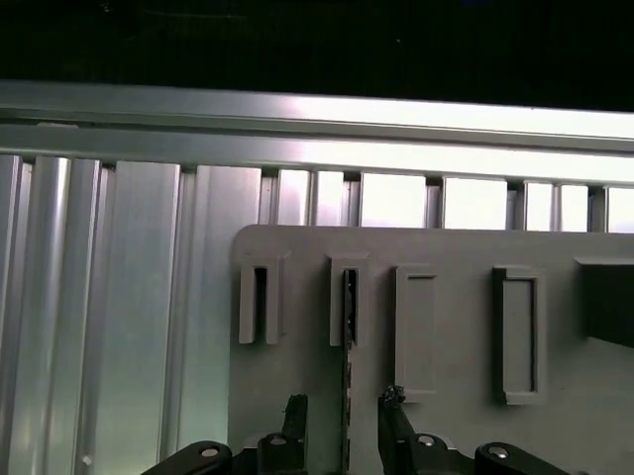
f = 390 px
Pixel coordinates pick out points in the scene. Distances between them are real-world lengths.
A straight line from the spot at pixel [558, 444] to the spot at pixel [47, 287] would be 250 millimetres long.
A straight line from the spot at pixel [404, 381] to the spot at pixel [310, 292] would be 56 millimetres long.
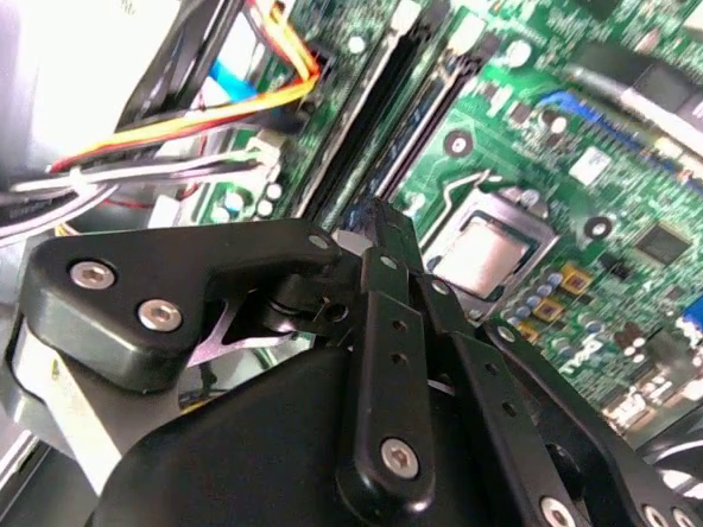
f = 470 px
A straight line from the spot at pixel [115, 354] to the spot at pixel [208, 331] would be 29 millimetres long.
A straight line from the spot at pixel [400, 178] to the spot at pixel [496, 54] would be 58 millimetres long.
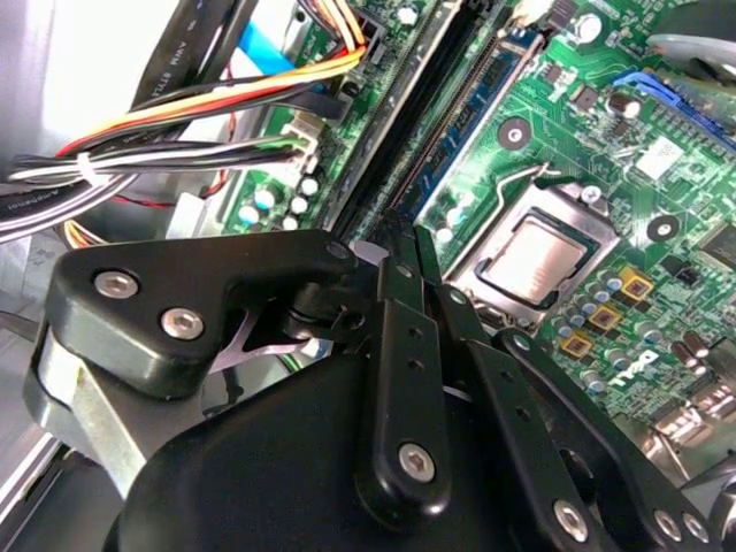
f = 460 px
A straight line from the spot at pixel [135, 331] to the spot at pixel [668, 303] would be 214 millimetres long.
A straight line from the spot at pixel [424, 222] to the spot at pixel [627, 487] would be 119 millimetres long.
